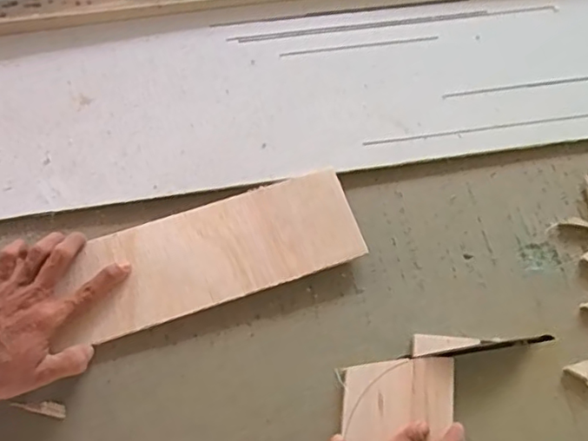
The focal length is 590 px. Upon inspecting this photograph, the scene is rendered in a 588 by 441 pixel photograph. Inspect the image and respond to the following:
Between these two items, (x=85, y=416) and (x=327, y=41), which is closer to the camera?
(x=85, y=416)

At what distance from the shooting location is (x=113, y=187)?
0.594m

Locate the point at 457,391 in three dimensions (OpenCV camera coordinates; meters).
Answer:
(0.152, 0.160, 0.567)

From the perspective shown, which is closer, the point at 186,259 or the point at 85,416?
the point at 85,416

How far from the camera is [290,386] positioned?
55.3 centimetres

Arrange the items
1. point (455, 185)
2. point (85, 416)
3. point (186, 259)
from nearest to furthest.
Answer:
point (85, 416) < point (186, 259) < point (455, 185)

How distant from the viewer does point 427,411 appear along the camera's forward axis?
1.798ft

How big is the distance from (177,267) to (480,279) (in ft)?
0.994

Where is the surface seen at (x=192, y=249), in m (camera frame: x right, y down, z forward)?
(-0.101, 0.029, 0.577)

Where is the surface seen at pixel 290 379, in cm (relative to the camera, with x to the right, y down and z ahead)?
(-0.4, 15.0, 55.5)

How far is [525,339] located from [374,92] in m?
0.296

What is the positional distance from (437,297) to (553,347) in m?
0.119

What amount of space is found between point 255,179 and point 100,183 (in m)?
0.160

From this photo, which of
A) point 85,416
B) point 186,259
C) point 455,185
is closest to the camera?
point 85,416

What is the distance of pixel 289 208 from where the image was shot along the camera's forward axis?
59.5cm

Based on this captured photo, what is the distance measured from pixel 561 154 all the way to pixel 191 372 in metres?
0.454

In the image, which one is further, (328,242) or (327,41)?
(327,41)

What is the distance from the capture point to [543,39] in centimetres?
70.3

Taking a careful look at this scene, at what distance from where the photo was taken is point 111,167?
0.599m

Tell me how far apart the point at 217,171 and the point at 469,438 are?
35.2cm

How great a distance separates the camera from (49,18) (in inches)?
25.07

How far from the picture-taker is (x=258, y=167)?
61.4cm

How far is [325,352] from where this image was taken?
0.566 m
